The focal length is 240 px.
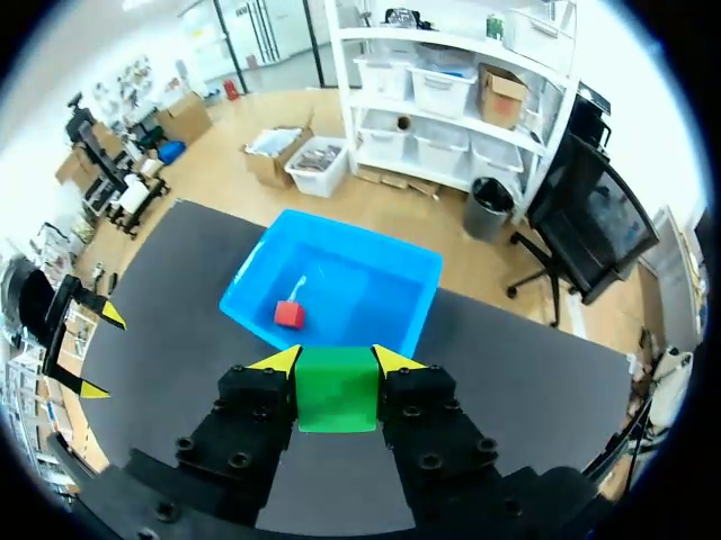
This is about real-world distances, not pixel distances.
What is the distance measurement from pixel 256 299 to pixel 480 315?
313mm

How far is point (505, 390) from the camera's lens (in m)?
0.224

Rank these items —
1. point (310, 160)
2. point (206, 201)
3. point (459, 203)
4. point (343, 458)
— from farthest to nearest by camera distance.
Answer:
point (206, 201) > point (310, 160) > point (459, 203) > point (343, 458)

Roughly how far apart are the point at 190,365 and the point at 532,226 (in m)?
1.219

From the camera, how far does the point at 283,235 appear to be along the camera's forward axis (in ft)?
1.102

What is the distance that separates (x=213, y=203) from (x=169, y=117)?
1608mm

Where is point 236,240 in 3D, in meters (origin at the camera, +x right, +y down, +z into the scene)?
(-0.205, -0.042, 0.406)

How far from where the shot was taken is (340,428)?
8.9 centimetres

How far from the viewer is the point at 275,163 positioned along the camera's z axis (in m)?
1.355

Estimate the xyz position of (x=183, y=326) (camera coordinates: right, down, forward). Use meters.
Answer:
(-0.274, 0.107, 0.320)

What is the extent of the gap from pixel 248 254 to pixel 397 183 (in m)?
1.217

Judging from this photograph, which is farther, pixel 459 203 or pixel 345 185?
pixel 345 185

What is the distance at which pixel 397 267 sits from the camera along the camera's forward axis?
0.313m

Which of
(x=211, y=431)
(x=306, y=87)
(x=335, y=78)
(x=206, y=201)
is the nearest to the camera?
(x=211, y=431)

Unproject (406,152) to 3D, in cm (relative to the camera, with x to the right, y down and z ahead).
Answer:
(35.5, -66.5, 129.6)

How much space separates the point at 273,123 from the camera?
2.013 m

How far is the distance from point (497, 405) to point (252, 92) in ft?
13.819

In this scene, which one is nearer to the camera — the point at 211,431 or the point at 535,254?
the point at 211,431

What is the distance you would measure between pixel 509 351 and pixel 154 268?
65.6 cm

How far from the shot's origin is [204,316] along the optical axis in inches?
12.85

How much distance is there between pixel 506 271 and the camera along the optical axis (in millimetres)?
1054

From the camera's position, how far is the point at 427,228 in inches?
49.04

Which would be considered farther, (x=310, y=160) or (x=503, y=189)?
(x=310, y=160)
